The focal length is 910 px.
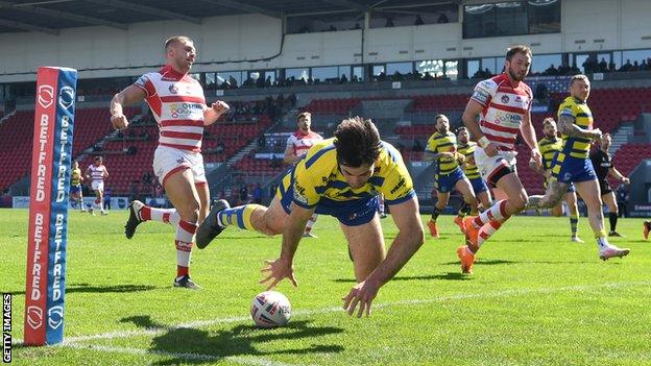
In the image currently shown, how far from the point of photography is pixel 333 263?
11883mm

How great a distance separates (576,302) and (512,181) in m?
3.19

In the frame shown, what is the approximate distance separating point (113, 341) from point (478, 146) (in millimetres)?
6748

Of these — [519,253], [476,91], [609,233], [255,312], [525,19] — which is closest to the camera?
[255,312]

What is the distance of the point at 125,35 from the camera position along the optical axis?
53281 millimetres

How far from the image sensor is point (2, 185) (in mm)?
53375

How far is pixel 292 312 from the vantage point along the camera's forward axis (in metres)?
6.96

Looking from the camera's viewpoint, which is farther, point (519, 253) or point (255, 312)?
point (519, 253)

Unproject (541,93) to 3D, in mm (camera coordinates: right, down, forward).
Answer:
(9926, -4114, 41812)

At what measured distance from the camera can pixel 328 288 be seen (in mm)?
8766

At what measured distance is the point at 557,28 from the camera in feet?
140

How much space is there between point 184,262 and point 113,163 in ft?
142

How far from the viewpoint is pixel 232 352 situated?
5.17 metres

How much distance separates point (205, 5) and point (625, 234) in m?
31.4

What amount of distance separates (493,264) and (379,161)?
259 inches

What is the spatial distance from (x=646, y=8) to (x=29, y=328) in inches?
1599

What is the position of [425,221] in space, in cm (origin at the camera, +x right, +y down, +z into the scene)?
(308, 119, 2819)

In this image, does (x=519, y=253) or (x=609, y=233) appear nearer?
(x=519, y=253)

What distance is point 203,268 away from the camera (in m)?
11.0

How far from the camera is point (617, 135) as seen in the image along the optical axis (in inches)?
1561

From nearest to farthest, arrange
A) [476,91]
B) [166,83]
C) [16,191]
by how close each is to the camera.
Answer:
[166,83], [476,91], [16,191]

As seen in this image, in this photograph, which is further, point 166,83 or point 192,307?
point 166,83

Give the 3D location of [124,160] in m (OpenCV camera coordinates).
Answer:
(-11.13, -1.27, 50.53)
